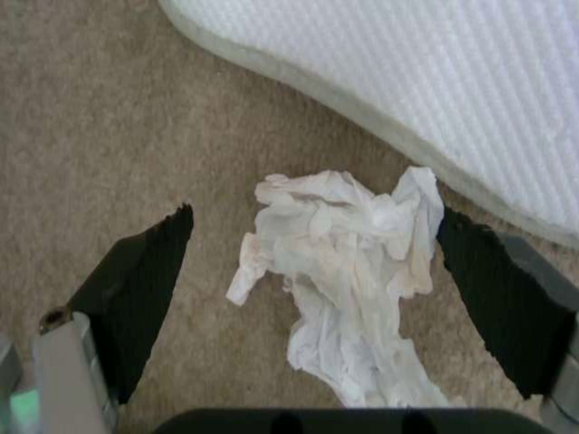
> What's the z-distance of the crumpled white tissue seen at (347,272) from the camera?
[A] 0.208 m
[B] 0.343 m
[C] 0.077 m
[D] 0.126 m
D
> What is the distance between the camera and pixel (78,271)?
[A] 0.166 m
[B] 0.057 m
[C] 0.097 m
A
> Depth of pixel (205,135) from the viewer?
[A] 0.041 m
[B] 0.076 m
[C] 0.142 m
C
> Which lies at the greater depth: pixel (460,41) or pixel (311,152)?
[A] pixel (460,41)
[B] pixel (311,152)
B
> distance from camera to pixel (476,40)?
[A] 0.771 m
[B] 0.393 m
[C] 0.102 m
[D] 0.200 m
C
> Any idea how far pixel (460,41) is from the crumpled white tissue seen at (347,272)?
[A] 0.155 m
[B] 0.078 m
B
> i need the depth for pixel (319,179)
[A] 0.127 m
[B] 0.059 m
[C] 0.087 m
[D] 0.040 m
A
